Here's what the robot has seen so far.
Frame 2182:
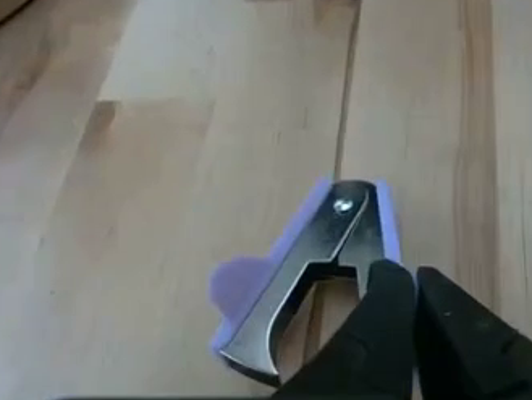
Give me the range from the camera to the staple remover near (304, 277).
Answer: Measured from the camera, the staple remover near (304, 277) is 12.8 cm away.
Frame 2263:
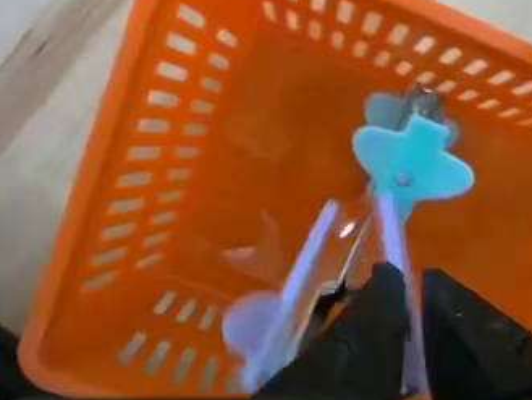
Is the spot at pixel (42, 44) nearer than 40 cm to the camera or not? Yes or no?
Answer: Yes
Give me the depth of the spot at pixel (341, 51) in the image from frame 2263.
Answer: The picture puts the spot at pixel (341, 51) in the image from frame 2263 at a depth of 18.3 cm.
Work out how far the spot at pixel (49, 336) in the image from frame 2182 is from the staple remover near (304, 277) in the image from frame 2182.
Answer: A straight line from the spot at pixel (49, 336) in the image from frame 2182 to the staple remover near (304, 277) in the image from frame 2182 would be 7.6 cm long.
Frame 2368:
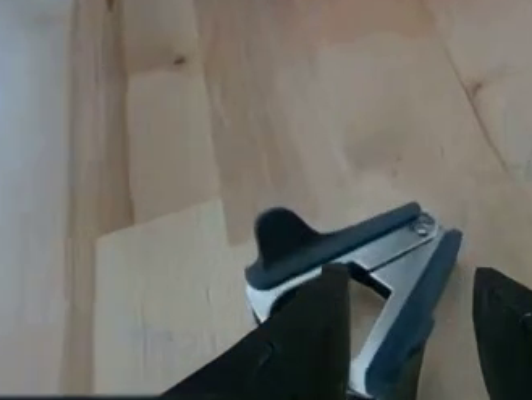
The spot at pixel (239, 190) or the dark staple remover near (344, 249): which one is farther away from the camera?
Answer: As for the spot at pixel (239, 190) and the dark staple remover near (344, 249), the farther away is the spot at pixel (239, 190).
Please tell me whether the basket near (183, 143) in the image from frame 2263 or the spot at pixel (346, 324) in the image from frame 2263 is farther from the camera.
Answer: In terms of distance to the camera, between the basket near (183, 143) in the image from frame 2263 and the spot at pixel (346, 324) in the image from frame 2263 the larger belongs to the basket near (183, 143) in the image from frame 2263.
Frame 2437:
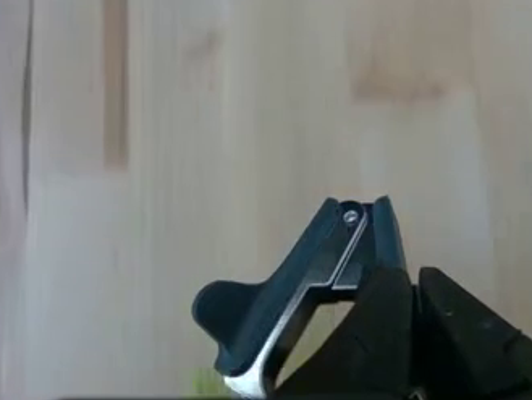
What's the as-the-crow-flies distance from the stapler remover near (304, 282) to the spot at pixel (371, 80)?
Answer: In the real scene, the stapler remover near (304, 282) and the spot at pixel (371, 80) are separated by 9.6 cm, point to point.
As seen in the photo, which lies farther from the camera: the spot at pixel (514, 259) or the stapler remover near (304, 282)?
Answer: Given the spot at pixel (514, 259) and the stapler remover near (304, 282), the farther one from the lens is the spot at pixel (514, 259).
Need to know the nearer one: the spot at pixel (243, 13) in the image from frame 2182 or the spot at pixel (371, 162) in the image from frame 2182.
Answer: Of the spot at pixel (243, 13) in the image from frame 2182 and the spot at pixel (371, 162) in the image from frame 2182, nearest the camera position is the spot at pixel (371, 162) in the image from frame 2182.
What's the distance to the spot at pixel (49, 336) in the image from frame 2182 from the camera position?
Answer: The camera's distance to the spot at pixel (49, 336) in the image from frame 2182 comes out to 15.7 cm.
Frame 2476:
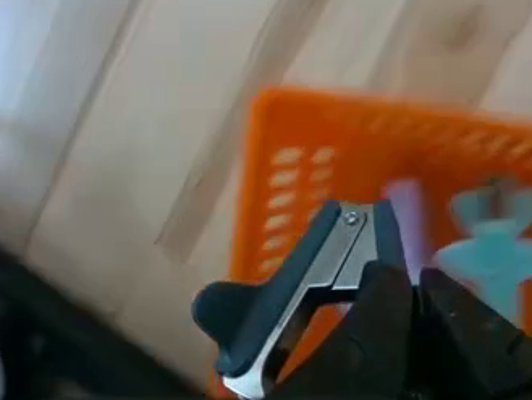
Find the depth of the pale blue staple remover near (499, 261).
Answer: Looking through the camera, the pale blue staple remover near (499, 261) is about 17.9 cm away.
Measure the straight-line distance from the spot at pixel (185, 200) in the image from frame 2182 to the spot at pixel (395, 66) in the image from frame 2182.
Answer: A string stretched from the spot at pixel (185, 200) in the image from frame 2182 to the spot at pixel (395, 66) in the image from frame 2182 would measure 7.8 cm.
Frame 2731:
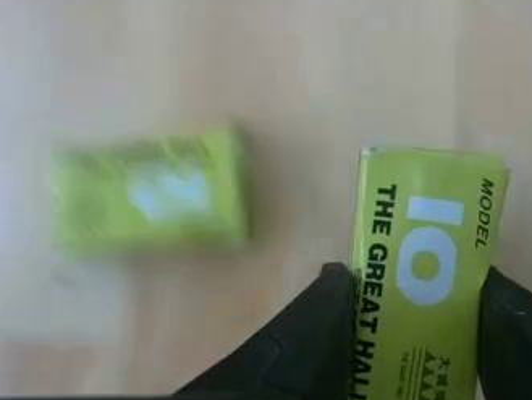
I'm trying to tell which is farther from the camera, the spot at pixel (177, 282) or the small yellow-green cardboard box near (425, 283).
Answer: Of the spot at pixel (177, 282) and the small yellow-green cardboard box near (425, 283), the one sitting further away is the spot at pixel (177, 282).
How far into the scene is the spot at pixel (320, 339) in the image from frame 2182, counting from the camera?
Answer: The spot at pixel (320, 339) in the image from frame 2182 is at a depth of 13.1 cm.
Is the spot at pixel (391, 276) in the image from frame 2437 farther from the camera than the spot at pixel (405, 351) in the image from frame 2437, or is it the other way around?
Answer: Between the spot at pixel (391, 276) in the image from frame 2437 and the spot at pixel (405, 351) in the image from frame 2437, the greater distance from the camera belongs to the spot at pixel (391, 276) in the image from frame 2437.
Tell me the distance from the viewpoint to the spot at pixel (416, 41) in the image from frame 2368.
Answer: From the lens, the spot at pixel (416, 41) in the image from frame 2368 is about 20.1 cm away.
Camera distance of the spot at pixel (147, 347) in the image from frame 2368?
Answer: Looking through the camera, the spot at pixel (147, 347) in the image from frame 2368 is about 16.4 cm away.
